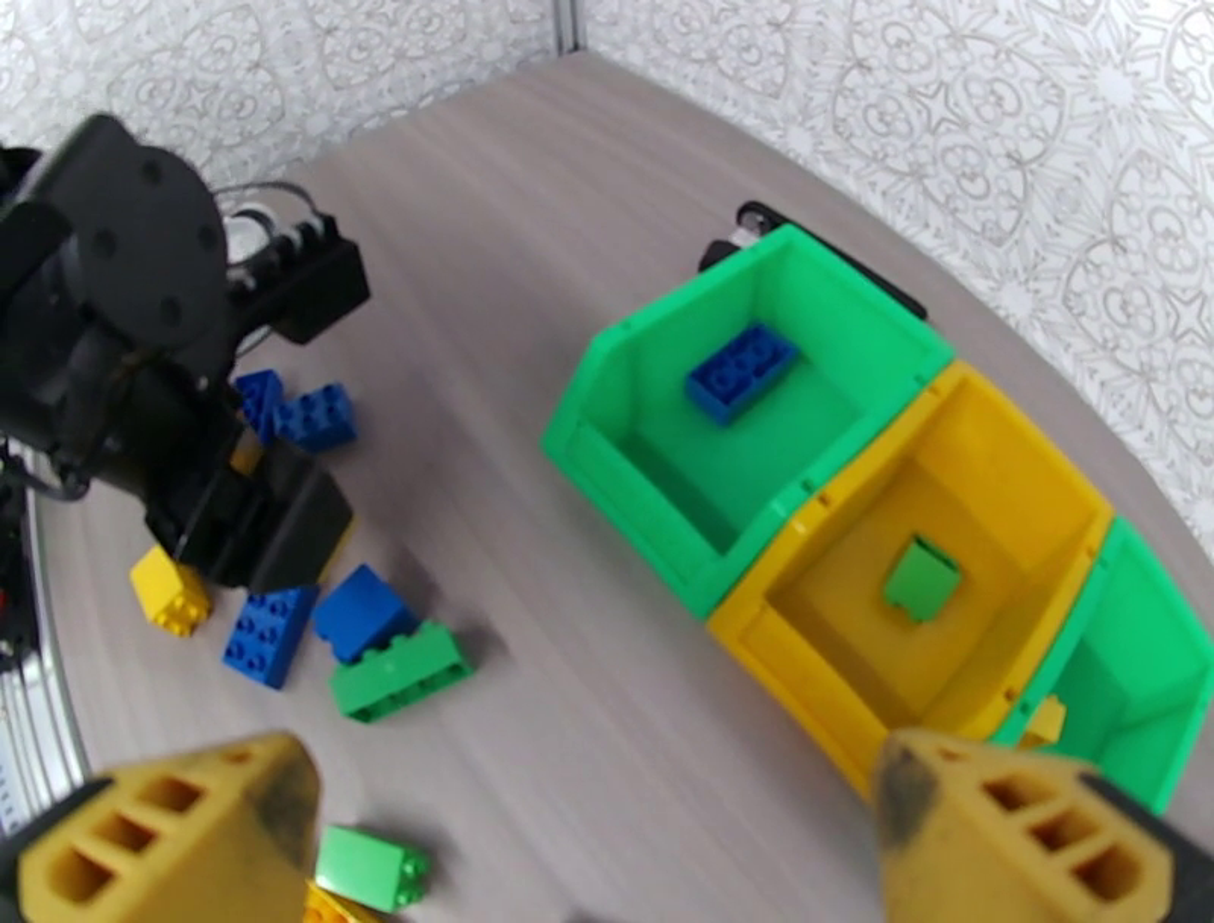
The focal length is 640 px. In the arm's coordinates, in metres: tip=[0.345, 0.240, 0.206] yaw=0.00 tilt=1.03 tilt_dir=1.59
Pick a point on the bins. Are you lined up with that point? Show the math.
Bins: pixel (970, 486)
Going straight down, the gripper lands at: (622, 803)
Error right in the picture ≈ 0.199 m
Error up in the picture ≈ 0.145 m
Picture right, in the arm's axes = (cos(yaw), sin(yaw)) = (cos(0.00), sin(0.00)) = (1.000, 0.000)
Picture up, in the arm's axes = (-sin(yaw), cos(yaw)) = (0.000, 1.000)
Move = error right · picture right + error up · picture up = 0.199 · (1.000, 0.000) + 0.145 · (0.000, 1.000) = (0.199, 0.145) m
New position = tip + move = (0.345, 0.240) + (0.199, 0.145) = (0.544, 0.385) m
Length of the move = √(0.199² + 0.145²) = 0.246 m
Lined up (within 0.02 m)? 0.246 ≥ 0.02, so no
